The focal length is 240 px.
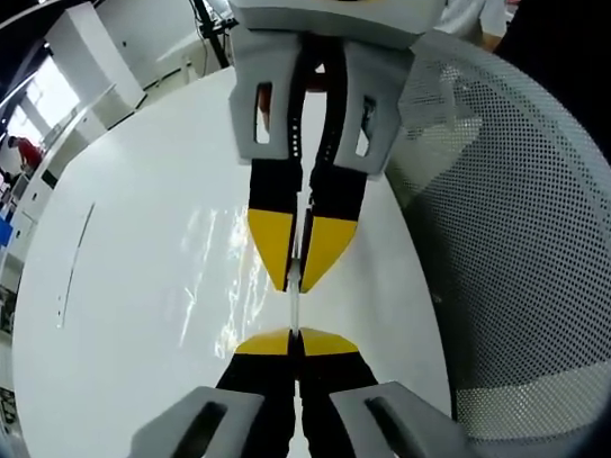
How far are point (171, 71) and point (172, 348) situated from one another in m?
5.07

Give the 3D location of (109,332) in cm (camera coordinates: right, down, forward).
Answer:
(-27.5, 15.4, 23.0)

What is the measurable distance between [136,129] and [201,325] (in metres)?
0.65

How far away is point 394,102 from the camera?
10.3 centimetres

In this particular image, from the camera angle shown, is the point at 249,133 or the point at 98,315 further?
the point at 98,315

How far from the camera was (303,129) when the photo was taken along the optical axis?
335mm

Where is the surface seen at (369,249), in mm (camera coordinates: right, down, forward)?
(62, 20, 226)

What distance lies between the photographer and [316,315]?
0.674ft

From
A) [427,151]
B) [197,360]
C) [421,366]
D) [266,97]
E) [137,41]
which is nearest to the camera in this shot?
[266,97]

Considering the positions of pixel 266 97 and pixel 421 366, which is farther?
pixel 421 366

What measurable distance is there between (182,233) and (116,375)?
231 mm

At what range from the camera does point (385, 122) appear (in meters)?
0.11

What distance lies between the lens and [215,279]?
244 millimetres

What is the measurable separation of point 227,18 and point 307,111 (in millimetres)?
522

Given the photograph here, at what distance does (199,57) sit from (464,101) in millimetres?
2440

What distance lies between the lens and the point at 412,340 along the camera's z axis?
0.17 m

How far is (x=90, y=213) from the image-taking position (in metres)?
0.39

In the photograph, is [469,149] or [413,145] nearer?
[469,149]

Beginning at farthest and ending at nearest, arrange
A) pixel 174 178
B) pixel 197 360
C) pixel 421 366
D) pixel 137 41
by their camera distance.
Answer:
pixel 137 41 > pixel 174 178 > pixel 197 360 > pixel 421 366

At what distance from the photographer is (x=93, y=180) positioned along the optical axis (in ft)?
1.54

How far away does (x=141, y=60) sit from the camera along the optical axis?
285.9cm

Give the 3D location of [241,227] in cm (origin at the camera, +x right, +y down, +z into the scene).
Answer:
(-7.4, -0.1, 27.0)

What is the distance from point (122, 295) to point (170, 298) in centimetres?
10.4
